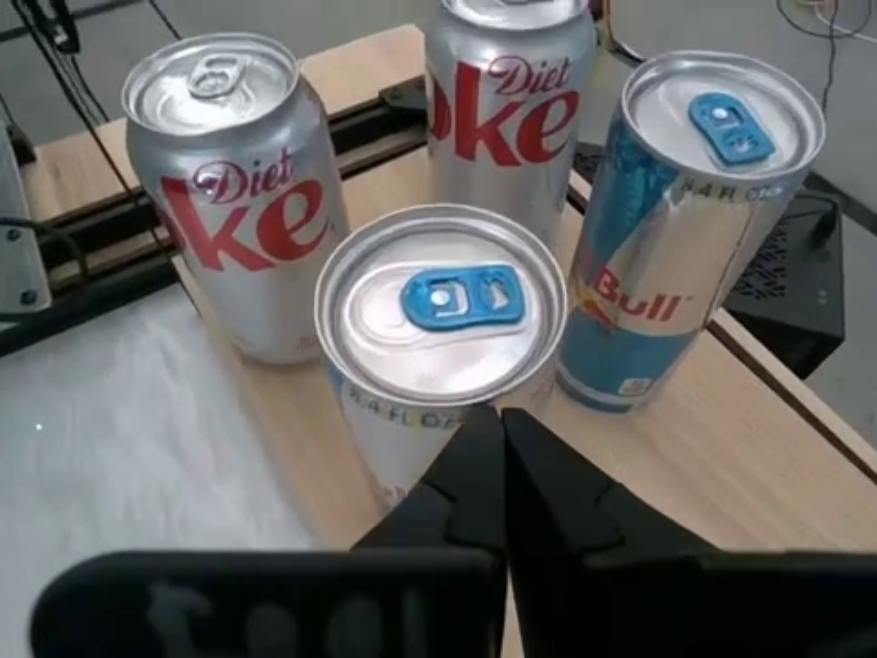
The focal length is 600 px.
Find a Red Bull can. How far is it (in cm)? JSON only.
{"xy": [684, 227], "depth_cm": 16.0}
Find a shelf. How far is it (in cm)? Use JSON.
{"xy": [839, 459], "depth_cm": 24.4}
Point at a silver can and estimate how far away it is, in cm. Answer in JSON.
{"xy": [437, 329], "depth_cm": 13.6}
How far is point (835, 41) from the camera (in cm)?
219.0
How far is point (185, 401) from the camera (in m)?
0.32
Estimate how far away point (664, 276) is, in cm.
17.7
